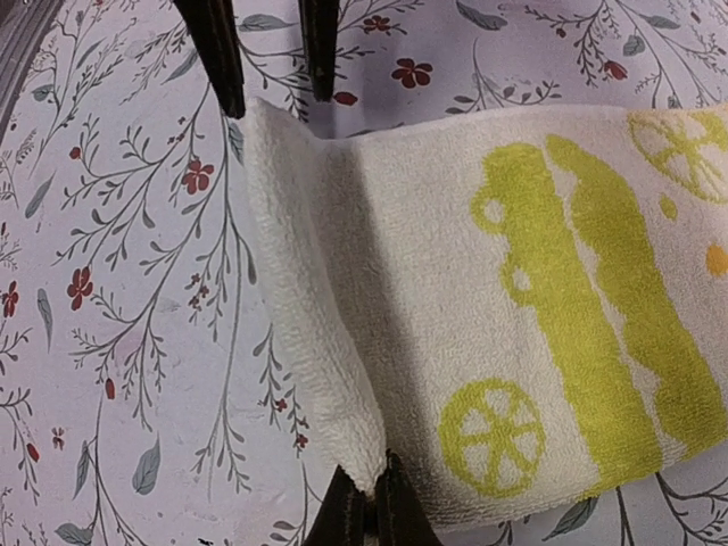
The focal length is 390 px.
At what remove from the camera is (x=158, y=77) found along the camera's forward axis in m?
0.162

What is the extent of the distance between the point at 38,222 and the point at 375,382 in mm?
191

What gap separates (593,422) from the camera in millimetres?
90

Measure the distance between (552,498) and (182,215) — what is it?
0.160 meters

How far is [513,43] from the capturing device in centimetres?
14.1

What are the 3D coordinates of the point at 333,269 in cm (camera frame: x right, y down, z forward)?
(-0.9, 0.0, 11.2)

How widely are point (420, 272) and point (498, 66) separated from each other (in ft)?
0.317

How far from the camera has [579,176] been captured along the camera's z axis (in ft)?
0.355

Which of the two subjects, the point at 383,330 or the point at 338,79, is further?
the point at 338,79

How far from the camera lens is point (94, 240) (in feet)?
0.469

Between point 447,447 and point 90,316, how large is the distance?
146 mm

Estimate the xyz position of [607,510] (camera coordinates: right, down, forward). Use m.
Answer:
(0.080, 0.080, 0.094)

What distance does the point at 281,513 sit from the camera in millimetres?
108

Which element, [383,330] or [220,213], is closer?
[383,330]

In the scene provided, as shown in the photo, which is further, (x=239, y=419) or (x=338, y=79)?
(x=338, y=79)

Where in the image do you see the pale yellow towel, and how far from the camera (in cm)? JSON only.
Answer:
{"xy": [478, 284], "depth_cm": 10.8}

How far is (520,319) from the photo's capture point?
0.103m

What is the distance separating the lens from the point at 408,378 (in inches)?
4.07
